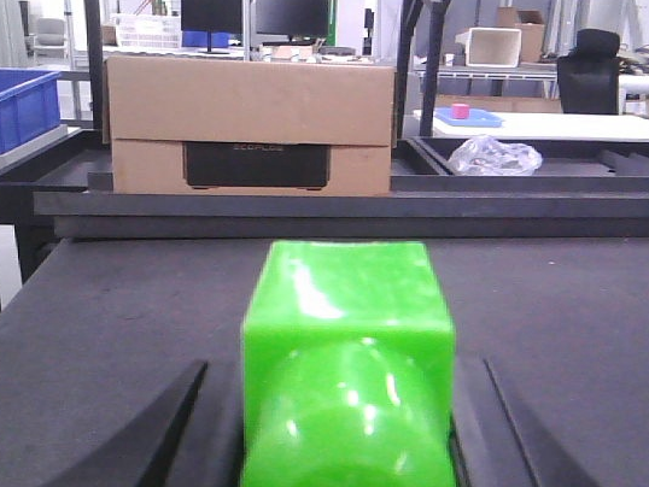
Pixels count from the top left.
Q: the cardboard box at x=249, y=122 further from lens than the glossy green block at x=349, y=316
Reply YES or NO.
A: YES
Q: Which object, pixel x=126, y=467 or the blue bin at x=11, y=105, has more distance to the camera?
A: the blue bin at x=11, y=105
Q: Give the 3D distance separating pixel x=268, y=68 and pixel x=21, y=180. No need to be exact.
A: 81 centimeters
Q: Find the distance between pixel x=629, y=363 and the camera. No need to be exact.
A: 69 centimeters
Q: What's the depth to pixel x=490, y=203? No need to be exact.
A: 101 centimeters
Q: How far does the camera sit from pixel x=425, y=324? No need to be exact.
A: 9 centimeters
